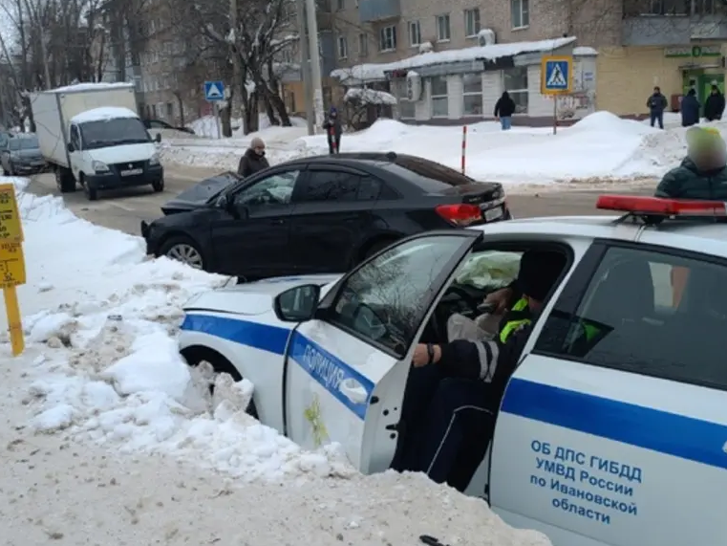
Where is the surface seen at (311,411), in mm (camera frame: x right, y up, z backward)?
(-234, -638, -3862)

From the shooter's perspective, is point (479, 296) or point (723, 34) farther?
point (723, 34)

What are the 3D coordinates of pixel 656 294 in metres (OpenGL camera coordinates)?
(1.07, -0.08, -2.97)

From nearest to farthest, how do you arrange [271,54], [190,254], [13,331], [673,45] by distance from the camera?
[13,331] < [190,254] < [673,45] < [271,54]

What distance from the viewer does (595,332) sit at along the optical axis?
2993 mm

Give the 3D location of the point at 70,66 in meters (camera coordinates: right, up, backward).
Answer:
(-19.47, 13.75, -57.42)

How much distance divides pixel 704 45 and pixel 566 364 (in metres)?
37.2

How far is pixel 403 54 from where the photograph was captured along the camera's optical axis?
147 ft

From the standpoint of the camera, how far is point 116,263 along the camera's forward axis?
1016 cm

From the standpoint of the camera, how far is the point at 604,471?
275cm

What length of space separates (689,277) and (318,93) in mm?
25139

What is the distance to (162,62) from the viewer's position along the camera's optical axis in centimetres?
6564

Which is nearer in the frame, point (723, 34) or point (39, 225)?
point (39, 225)

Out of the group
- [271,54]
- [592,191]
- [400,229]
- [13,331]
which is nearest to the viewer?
[13,331]

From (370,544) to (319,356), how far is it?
1226 millimetres

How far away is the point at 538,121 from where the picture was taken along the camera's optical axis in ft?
112

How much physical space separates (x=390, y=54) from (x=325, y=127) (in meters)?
19.9

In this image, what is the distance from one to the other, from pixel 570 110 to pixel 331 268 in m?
26.4

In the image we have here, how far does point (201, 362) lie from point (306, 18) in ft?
73.8

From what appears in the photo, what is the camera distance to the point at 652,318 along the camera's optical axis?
2.91m

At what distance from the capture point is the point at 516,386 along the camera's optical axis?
307 cm

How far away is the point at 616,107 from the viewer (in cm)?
3446

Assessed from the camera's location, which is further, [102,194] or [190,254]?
[102,194]
